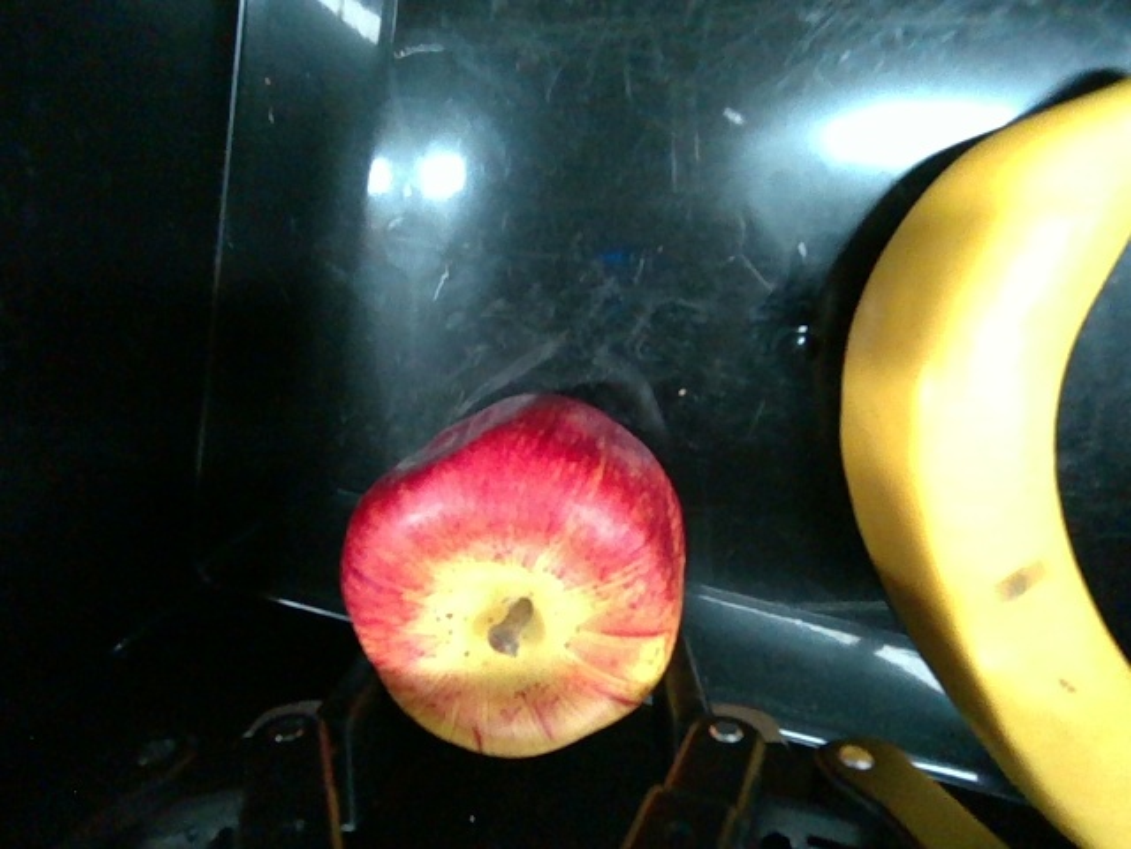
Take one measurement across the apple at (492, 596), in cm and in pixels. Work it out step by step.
True size ≈ 6.6 cm
Endpoints: (369, 661), (678, 499)
Size in pixels = √((678 − 369)² + (661 − 499)²) = 349 px
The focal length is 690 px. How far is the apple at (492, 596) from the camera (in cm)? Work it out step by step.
Depth = focal length × true size / size in pixels = 690 × 6.6 / 349 = 13.0 cm
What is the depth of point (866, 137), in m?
0.15
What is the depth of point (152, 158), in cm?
15.1
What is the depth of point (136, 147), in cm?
14.6
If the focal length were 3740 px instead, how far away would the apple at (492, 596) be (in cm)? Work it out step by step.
Depth = focal length × true size / size in pixels = 3740 × 6.6 / 349 = 70.7 cm
